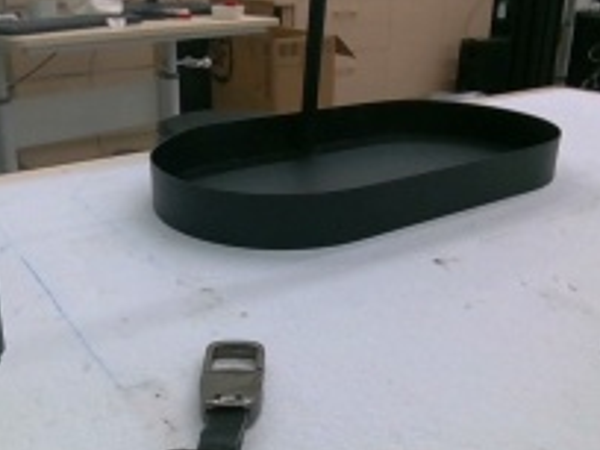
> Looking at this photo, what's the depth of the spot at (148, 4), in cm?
193.9 cm
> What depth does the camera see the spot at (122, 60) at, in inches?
87.0 in
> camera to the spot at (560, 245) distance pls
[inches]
13.6 in
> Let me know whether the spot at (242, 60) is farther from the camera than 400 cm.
no
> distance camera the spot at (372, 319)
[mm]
266 mm
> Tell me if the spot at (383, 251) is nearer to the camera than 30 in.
yes
